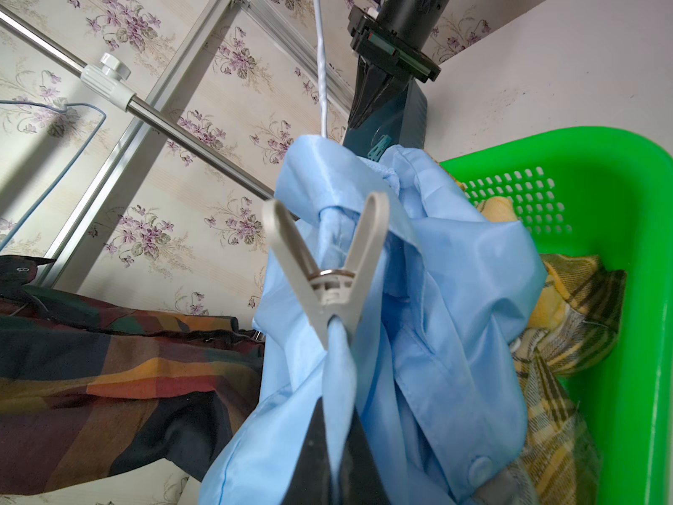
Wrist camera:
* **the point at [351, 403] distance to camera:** 7.7 cm.
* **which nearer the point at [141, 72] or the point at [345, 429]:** The point at [345, 429].
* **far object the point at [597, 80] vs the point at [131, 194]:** The point at [131, 194].
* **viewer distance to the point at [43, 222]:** 50.0 cm.
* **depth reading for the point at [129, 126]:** 52.0 cm.
